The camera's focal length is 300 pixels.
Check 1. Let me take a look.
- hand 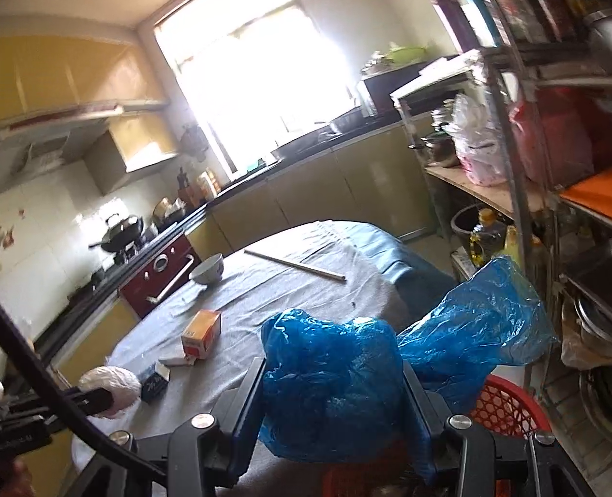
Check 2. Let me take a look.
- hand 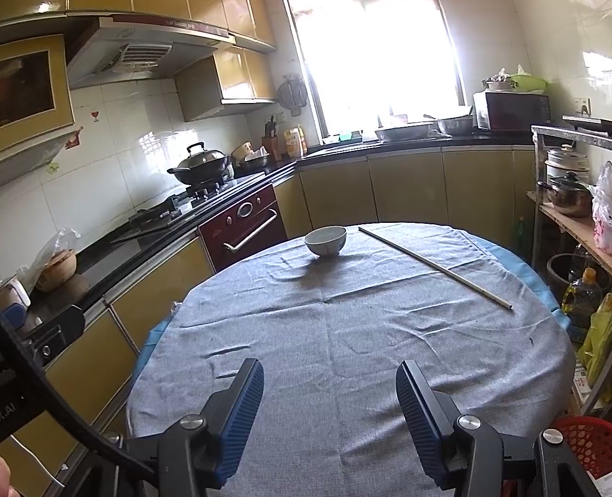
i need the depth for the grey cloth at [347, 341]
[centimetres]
In camera coordinates, the grey cloth at [347, 341] has a depth of 47.1 cm.
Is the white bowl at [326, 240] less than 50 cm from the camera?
nope
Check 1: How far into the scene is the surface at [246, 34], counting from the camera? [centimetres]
Measured from the camera, the surface at [246, 34] is 193.1 cm away.
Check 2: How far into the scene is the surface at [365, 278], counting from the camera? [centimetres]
Measured from the camera, the surface at [365, 278] is 64.3 cm away.
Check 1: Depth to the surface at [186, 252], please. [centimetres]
In camera coordinates, the surface at [186, 252] has a depth of 148.2 cm.
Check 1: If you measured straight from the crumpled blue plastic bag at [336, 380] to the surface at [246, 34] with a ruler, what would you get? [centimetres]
Going straight from the crumpled blue plastic bag at [336, 380] to the surface at [246, 34] covers 262.5 cm.
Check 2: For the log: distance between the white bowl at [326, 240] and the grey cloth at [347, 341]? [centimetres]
The grey cloth at [347, 341] lies at a distance from the white bowl at [326, 240] of about 38.4 cm.
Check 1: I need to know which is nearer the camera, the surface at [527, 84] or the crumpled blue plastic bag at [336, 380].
Of the surface at [527, 84] and the crumpled blue plastic bag at [336, 380], the lower depth value goes to the crumpled blue plastic bag at [336, 380].
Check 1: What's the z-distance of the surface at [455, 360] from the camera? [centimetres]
From where the picture was taken, the surface at [455, 360] is about 11.3 cm away.
